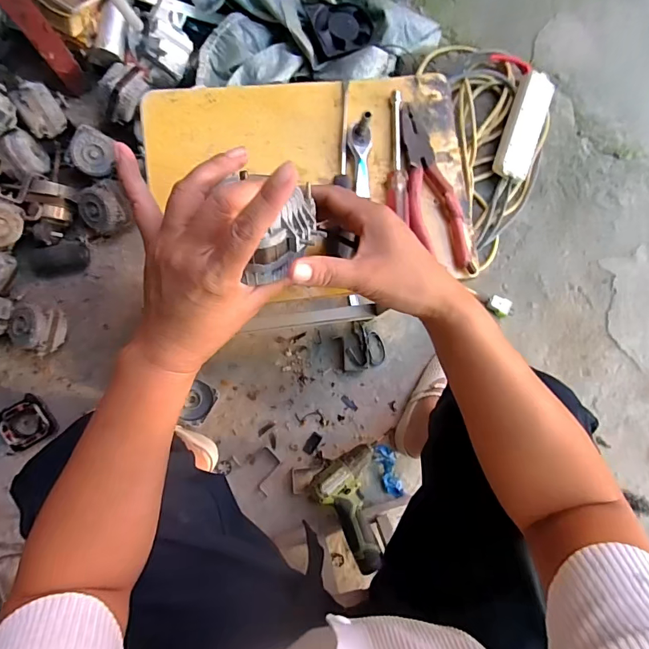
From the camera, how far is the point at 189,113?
44.2cm

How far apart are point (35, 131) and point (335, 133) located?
2.095 feet

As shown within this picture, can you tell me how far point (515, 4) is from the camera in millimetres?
1024

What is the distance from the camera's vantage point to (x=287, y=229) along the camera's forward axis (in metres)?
0.291

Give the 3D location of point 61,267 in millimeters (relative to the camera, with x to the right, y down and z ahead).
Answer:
(-507, -110, 820)

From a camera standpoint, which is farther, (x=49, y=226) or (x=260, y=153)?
(x=49, y=226)

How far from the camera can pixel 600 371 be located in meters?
0.933

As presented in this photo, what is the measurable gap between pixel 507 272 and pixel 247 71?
680mm

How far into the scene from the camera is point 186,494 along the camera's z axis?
0.421m

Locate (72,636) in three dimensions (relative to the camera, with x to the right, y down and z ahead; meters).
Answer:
(-0.151, 0.187, 0.255)

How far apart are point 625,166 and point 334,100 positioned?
0.866 meters

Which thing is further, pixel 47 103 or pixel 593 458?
pixel 47 103

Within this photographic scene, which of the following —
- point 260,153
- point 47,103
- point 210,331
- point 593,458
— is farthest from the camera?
point 47,103

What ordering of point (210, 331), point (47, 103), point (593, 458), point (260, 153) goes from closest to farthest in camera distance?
point (210, 331) → point (593, 458) → point (260, 153) → point (47, 103)

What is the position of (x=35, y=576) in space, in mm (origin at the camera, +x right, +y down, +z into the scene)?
(-198, 173, 291)

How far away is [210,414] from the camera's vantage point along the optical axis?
84.1 cm

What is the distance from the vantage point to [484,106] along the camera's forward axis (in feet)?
3.094

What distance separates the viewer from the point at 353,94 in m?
0.467

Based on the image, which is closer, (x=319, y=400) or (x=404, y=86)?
(x=404, y=86)

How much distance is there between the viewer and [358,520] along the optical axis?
786 millimetres

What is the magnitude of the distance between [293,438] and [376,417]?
6.91 inches

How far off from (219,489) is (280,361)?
1.307 feet

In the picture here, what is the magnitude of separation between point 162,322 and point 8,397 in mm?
725
